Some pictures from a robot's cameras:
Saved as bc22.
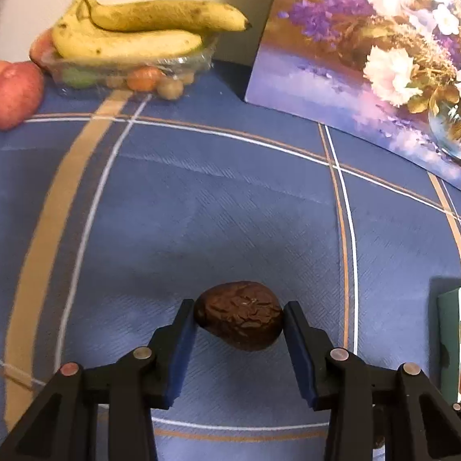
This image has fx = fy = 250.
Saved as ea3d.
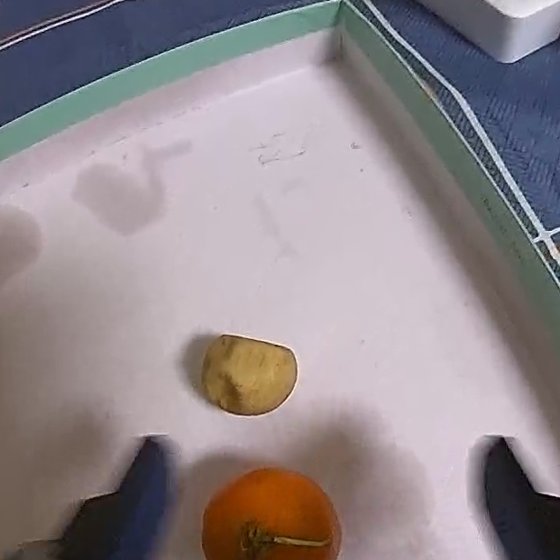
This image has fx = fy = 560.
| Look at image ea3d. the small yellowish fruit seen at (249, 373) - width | 2.7 cm. |
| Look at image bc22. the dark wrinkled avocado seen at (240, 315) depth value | 10.5 cm. |
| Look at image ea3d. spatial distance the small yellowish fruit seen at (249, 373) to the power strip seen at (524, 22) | 19.2 cm. |
